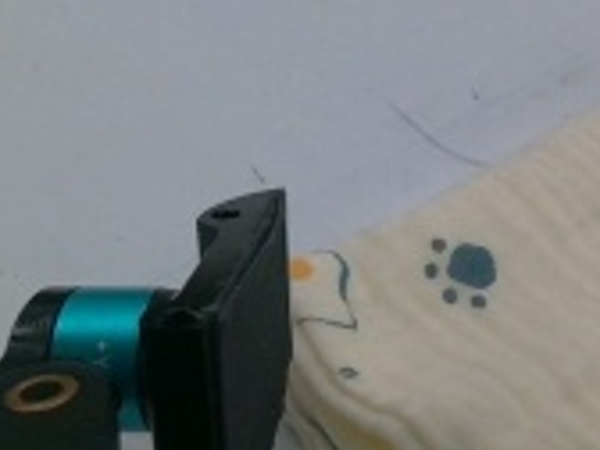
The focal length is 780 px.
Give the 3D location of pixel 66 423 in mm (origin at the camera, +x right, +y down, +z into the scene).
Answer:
(-18, 16, 65)

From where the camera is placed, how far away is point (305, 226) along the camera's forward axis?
17.9 centimetres

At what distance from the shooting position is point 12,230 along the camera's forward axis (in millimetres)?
174

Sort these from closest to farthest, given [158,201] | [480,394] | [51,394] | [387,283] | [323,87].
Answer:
[51,394], [480,394], [387,283], [158,201], [323,87]

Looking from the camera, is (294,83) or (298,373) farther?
(294,83)

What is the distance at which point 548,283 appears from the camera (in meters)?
0.152

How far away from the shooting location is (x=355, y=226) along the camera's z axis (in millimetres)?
180

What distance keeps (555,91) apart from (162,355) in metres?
0.169

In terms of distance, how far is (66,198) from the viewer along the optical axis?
0.589 feet

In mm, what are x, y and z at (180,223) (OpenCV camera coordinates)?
(-26, 0, 177)

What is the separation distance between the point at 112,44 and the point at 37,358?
5.75 inches

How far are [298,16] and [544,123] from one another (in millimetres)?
75

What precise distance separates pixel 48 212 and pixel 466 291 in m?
0.092

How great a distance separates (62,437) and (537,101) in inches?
6.88

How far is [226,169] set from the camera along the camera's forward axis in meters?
0.187

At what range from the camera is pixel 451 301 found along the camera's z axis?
149 millimetres

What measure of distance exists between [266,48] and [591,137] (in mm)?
89

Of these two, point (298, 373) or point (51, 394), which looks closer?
point (51, 394)

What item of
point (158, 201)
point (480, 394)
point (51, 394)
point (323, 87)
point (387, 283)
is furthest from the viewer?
point (323, 87)

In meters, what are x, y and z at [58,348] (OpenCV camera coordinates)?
(-0.023, 0.012, 0.078)

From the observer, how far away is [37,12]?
0.698ft

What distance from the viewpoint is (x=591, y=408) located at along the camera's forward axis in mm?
127

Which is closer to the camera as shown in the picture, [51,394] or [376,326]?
[51,394]
